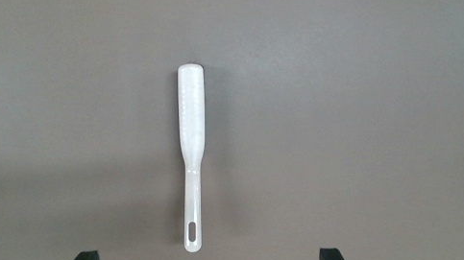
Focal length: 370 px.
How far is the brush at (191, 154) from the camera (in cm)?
54.5
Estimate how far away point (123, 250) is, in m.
0.612
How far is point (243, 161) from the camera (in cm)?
61.6
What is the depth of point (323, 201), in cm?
62.7
